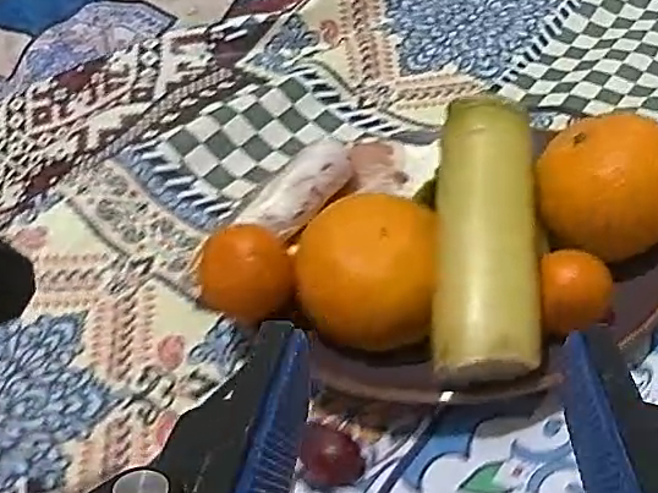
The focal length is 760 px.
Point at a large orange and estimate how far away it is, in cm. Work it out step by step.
Location: (610, 184)
Opposite edges: (612, 115), (612, 262)
Size in pixels = 262 − 115 = 147 px
Physical size ≈ 6.0 cm
Distance = focal length × physical size ÷ size in pixels = 760 × 6.0 ÷ 147 = 31.0 cm
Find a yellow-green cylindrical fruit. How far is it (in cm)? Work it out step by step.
Location: (488, 233)
Opposite edges: (438, 243), (537, 238)
Size in pixels = √((537 − 438)² + (243 − 238)²) = 99 px
Physical size ≈ 3.4 cm
Distance = focal length × physical size ÷ size in pixels = 760 × 3.4 ÷ 99 = 26.1 cm
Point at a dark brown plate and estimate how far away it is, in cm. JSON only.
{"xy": [645, 283], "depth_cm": 29.5}
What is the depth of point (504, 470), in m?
0.242
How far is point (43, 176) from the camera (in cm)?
40.7
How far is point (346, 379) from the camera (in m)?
0.256
